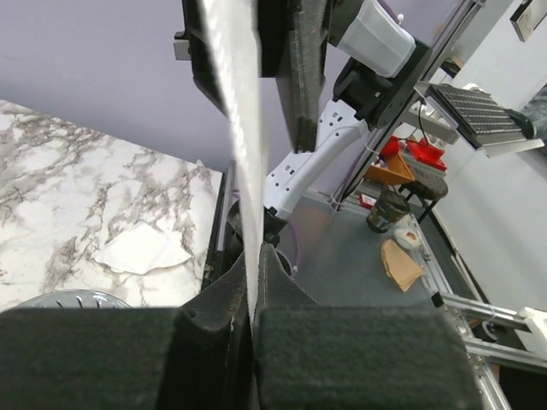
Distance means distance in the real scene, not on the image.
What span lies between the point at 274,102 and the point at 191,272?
41.8cm

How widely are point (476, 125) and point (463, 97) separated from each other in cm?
9.6

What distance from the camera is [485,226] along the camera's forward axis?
244.4cm

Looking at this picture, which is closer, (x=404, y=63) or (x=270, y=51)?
(x=270, y=51)

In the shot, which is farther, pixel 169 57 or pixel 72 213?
pixel 169 57

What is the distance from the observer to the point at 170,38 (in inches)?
25.64

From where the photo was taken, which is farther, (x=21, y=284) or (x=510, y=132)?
(x=510, y=132)

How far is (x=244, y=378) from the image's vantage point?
0.067 m

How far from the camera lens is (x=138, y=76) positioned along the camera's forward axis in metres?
0.696

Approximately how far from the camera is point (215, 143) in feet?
2.634

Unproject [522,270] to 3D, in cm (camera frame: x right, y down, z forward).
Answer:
(157.3, 39.1, 211.6)

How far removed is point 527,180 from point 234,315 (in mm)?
2733

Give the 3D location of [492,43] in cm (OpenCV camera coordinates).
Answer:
(181.0, -138.3, 277.0)

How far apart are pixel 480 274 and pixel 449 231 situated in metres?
0.458

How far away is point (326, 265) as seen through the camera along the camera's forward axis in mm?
711

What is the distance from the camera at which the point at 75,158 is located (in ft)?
2.108

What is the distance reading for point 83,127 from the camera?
720mm

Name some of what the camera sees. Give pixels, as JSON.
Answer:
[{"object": "filter", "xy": [236, 112]}]
